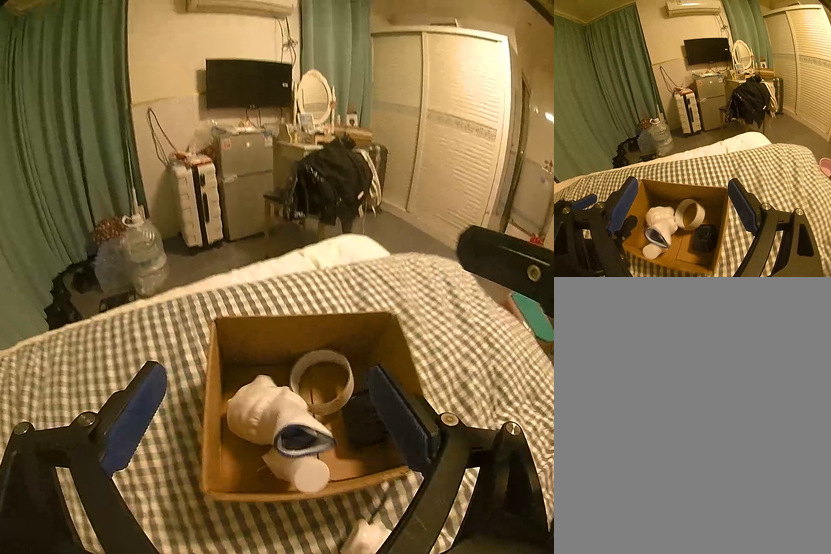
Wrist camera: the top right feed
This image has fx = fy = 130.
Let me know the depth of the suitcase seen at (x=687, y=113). 1726 mm.
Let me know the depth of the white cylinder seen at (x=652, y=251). 166 mm.
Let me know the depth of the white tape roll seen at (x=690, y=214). 309 mm.
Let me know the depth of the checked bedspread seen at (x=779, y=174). 348 mm.
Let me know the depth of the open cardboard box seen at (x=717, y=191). 265 mm.
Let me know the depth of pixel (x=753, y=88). 1019 mm.
